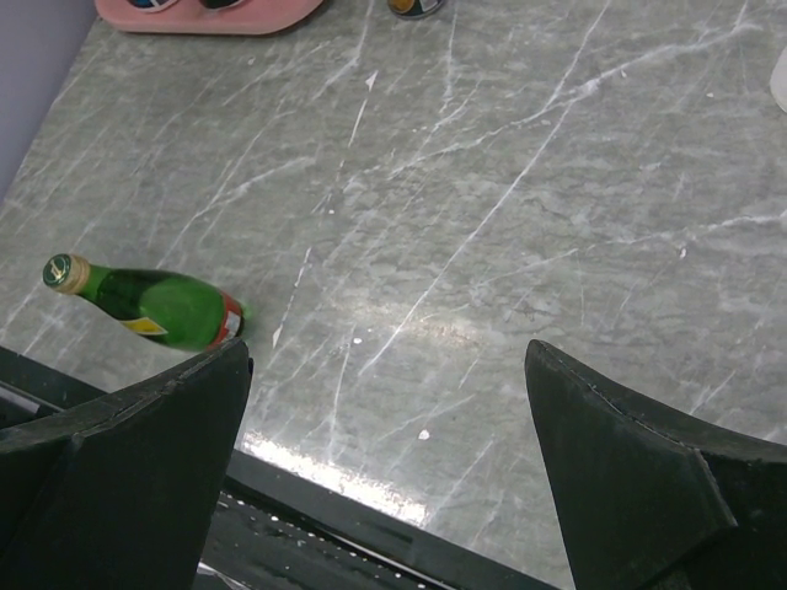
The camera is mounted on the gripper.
**Given a maximum jaw aperture of 2 centimetres, is the bottle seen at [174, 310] narrow enough to be grasped between the jaws? Return a boolean.**
False

**Which way does the pink board seen at [255, 17] have to go in the picture to reach the bottle? Up or down?**
Down

**Which horizontal direction should the pink board seen at [255, 17] be moved so that it is in the centre of the image, not off to one side?**
Right

